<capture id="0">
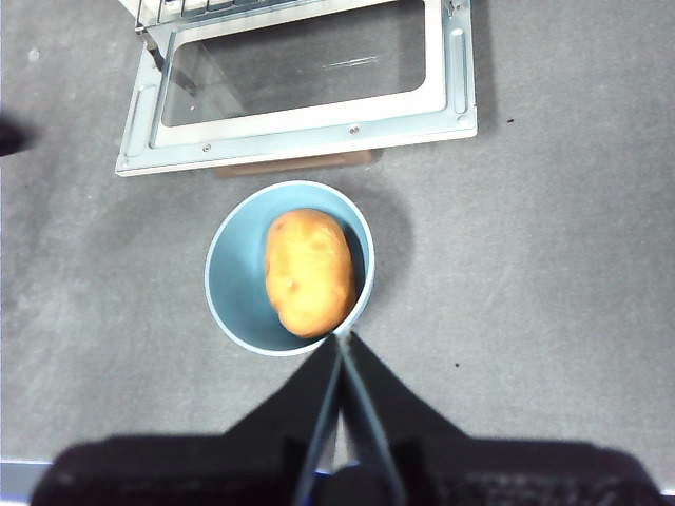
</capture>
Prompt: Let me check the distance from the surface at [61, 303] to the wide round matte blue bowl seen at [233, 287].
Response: ~19.1 cm

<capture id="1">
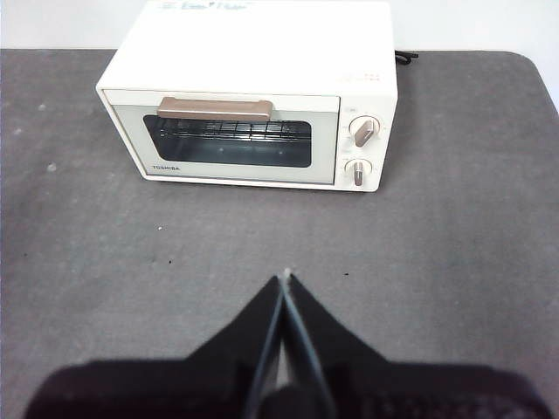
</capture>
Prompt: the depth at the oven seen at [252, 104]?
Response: ~46.2 cm

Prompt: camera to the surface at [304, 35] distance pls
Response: ~51.7 cm

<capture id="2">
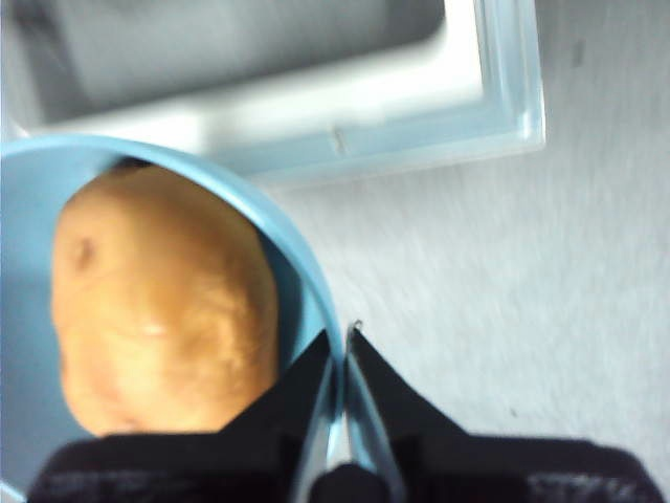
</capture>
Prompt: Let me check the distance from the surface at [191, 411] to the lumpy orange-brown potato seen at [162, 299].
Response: ~3.0 cm

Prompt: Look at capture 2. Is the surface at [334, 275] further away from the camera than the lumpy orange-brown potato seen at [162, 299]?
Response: yes

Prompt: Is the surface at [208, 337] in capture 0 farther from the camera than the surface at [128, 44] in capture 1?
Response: no

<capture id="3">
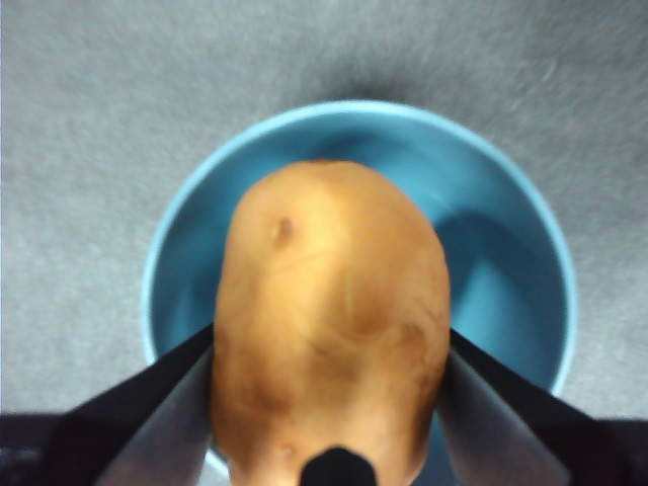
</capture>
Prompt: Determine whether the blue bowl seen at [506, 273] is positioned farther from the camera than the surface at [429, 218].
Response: no

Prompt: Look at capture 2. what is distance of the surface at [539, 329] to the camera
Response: ~26.3 cm

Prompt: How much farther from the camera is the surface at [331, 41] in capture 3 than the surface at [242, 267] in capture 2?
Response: 4.2 cm

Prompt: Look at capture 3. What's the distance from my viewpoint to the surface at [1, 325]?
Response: ~19.2 cm

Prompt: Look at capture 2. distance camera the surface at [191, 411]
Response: ~12.2 cm

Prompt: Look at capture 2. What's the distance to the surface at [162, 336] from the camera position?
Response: ~11.7 cm

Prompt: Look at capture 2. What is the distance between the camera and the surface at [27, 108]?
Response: ~29.9 cm

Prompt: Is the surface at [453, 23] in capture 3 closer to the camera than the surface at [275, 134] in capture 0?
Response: yes

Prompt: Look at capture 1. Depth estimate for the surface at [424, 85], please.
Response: ~77.0 cm

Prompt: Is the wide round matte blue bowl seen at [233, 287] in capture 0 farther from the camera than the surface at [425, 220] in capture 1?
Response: no

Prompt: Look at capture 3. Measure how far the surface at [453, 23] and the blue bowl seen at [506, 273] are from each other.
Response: ~9.5 cm

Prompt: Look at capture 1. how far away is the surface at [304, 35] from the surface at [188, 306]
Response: ~38.7 cm

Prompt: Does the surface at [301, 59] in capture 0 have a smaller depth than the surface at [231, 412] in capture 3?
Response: no

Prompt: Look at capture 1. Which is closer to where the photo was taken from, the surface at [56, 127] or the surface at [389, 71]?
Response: the surface at [389, 71]

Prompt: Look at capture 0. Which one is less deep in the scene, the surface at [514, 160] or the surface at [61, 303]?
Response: the surface at [514, 160]

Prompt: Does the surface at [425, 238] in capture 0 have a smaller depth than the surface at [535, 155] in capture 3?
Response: no

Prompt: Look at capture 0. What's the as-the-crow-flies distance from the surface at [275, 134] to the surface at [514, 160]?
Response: ~18.0 cm

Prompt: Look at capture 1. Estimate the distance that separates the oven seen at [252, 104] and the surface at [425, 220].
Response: ~31.0 cm

